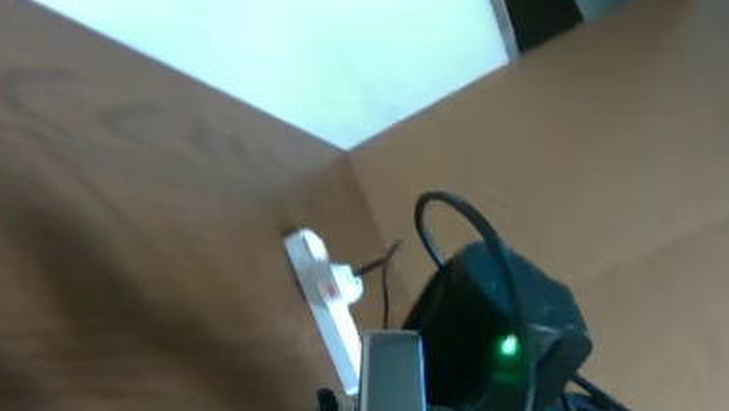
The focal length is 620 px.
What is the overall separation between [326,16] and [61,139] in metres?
0.373

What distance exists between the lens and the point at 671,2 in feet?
3.355

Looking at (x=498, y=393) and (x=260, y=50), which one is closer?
(x=498, y=393)

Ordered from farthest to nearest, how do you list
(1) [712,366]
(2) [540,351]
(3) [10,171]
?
(1) [712,366] > (3) [10,171] > (2) [540,351]

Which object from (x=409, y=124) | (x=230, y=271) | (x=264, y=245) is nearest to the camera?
(x=230, y=271)

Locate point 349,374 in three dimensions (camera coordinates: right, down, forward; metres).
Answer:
(-0.017, 0.201, 0.733)

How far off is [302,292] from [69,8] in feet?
1.294

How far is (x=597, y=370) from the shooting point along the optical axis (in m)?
1.010

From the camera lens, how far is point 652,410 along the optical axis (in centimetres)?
97.3

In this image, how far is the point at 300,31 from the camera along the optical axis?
77.0 cm

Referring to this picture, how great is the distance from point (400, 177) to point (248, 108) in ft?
1.228

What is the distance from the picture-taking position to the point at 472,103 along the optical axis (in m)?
1.130

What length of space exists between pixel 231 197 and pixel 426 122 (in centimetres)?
53.9

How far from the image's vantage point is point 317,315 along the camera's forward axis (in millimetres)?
755

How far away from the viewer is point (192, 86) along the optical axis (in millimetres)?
757

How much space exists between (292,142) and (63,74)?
1.551 ft

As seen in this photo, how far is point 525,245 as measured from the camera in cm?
107.2

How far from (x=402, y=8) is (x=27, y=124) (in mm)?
494

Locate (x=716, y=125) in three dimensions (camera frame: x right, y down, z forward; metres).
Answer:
(0.579, -0.131, 0.979)

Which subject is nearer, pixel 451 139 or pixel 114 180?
pixel 114 180

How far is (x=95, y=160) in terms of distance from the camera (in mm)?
523

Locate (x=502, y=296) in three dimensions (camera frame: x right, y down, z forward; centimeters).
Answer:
(6.0, 3.9, 26.0)
